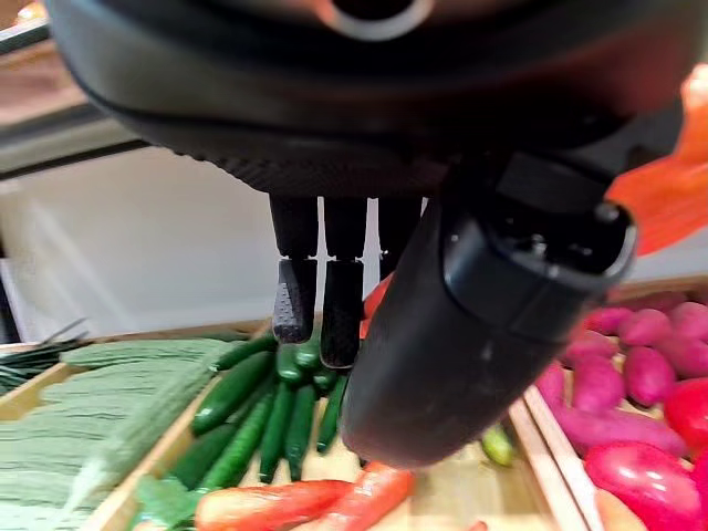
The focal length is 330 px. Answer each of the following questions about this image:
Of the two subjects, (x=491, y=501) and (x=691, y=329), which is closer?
(x=491, y=501)

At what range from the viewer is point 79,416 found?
472 millimetres

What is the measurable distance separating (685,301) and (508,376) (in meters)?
0.616

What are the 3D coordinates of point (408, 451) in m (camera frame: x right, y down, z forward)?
(0.009, 0.043, 0.084)

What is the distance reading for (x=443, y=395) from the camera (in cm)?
6.9

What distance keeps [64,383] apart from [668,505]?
0.813 m

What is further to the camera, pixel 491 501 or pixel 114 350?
pixel 114 350

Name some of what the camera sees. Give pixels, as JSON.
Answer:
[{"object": "carrots", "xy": [299, 502]}]

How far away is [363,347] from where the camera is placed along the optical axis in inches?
3.36

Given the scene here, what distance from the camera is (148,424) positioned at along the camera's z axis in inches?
15.06

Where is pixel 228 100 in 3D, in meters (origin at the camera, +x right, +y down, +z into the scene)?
(-0.020, -0.025, 0.047)

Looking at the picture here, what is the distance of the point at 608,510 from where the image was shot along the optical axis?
0.221 meters

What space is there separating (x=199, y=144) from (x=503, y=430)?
0.350 metres

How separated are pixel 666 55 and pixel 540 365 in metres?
0.048

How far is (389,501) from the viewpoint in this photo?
0.287 m

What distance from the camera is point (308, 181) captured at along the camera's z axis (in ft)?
0.272

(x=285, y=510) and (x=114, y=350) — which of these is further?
(x=114, y=350)

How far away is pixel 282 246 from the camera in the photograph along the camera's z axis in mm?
136
